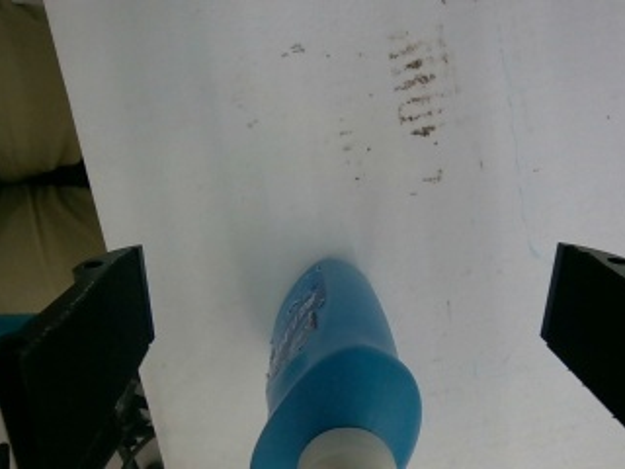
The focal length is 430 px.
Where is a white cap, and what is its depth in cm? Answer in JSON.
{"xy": [344, 448], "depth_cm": 13.0}
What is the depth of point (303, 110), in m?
0.294
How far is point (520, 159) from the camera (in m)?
0.297
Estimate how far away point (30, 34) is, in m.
0.411
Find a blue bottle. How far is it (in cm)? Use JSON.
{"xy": [342, 389], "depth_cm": 14.8}
